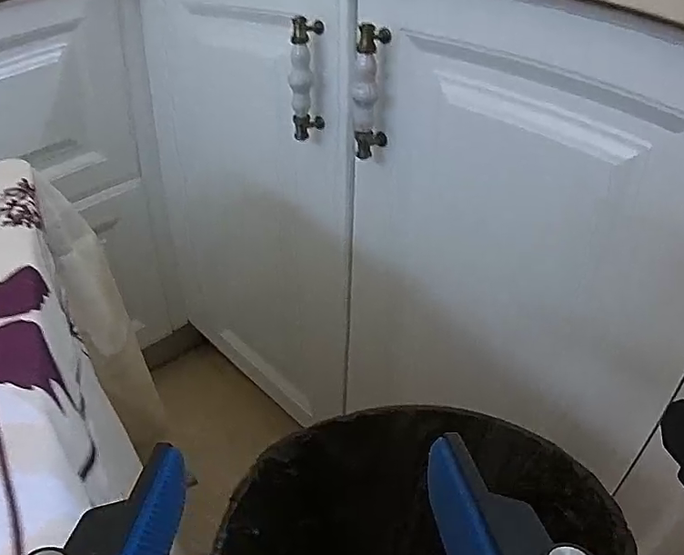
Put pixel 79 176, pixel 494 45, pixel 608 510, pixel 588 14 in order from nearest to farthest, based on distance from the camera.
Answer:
1. pixel 588 14
2. pixel 608 510
3. pixel 494 45
4. pixel 79 176

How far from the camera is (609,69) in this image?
1.002ft

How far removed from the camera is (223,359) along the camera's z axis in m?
1.013

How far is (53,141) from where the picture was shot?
0.674 meters

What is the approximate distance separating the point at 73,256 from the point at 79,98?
34.2 centimetres

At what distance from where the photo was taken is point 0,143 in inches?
24.20

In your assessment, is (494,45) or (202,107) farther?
(202,107)

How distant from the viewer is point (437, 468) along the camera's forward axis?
0.363 ft

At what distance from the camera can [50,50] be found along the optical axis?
24.05 inches

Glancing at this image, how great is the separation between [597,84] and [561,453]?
0.253 m

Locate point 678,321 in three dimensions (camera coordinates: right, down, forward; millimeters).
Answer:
(233, 26, 336)

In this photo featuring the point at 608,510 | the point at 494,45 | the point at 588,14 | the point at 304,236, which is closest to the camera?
the point at 588,14

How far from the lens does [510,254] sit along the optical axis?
0.428m

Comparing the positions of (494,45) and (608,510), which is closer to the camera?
(608,510)

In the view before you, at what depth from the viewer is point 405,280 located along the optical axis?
529mm

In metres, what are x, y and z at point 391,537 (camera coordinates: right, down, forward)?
(0.043, 0.214, 0.425)

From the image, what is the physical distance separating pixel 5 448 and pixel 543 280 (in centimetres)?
37.6

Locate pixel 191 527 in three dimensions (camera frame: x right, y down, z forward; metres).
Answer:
(-0.213, 0.356, 0.720)

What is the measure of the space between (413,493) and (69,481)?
318 mm

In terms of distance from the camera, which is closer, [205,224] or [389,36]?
[389,36]

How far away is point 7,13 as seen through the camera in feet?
1.782

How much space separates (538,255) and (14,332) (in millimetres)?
354

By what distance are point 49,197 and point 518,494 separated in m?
0.437
